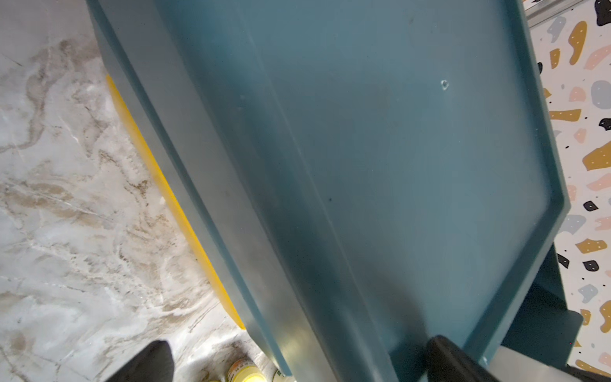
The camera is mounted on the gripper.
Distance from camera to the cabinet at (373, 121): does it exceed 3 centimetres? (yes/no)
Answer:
yes
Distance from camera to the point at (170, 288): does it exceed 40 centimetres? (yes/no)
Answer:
no
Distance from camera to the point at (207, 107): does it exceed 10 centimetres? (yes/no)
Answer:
no
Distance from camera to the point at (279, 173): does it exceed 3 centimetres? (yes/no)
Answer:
yes
